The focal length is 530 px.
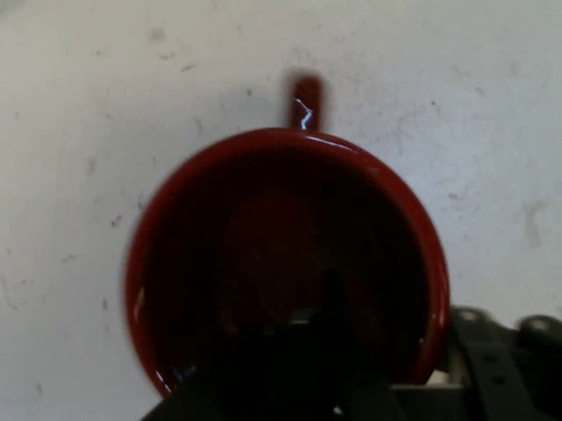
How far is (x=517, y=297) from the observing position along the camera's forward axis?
0.757ft

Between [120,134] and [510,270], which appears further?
[120,134]

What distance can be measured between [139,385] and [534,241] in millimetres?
191

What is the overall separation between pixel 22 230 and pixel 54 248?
21 millimetres

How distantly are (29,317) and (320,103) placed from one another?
0.586ft

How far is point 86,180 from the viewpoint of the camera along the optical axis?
10.76 inches

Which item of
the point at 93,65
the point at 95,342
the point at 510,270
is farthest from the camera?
the point at 93,65

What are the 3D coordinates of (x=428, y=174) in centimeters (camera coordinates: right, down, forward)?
(6.8, -1.7, 24.6)

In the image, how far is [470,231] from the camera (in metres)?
0.239

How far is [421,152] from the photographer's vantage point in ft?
0.813

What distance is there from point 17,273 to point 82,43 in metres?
0.125

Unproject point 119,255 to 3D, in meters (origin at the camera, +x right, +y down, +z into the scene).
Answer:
(-0.080, 0.023, 0.264)

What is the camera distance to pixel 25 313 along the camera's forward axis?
26.7 cm

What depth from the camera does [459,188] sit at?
0.795ft

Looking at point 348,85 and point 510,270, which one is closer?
point 510,270

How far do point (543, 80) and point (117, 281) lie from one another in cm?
22.2

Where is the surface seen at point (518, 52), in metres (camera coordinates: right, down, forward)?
(0.109, -0.073, 0.248)

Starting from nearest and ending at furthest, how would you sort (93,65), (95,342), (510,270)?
(510,270) → (95,342) → (93,65)

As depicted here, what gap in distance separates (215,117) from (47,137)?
0.298 feet

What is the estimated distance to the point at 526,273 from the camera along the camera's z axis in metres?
0.232

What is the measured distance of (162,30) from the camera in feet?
0.918

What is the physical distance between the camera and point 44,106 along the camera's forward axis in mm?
285
